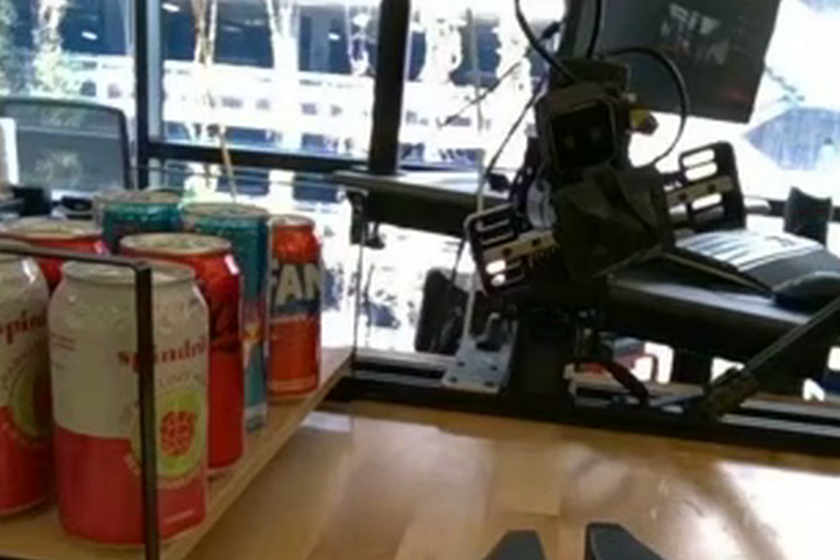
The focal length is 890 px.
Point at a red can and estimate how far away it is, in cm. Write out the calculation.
Position in the image: (297, 262)
Edge pixels: (295, 215), (295, 396)
Span in the image = 396 - 215 = 181 px
Actual span ≈ 12.1 cm
Depth = focal length × actual span / span in the image = 890 × 12.1 / 181 = 59.5 cm
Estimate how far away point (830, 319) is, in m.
0.744
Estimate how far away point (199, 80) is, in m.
3.258
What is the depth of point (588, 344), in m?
0.760
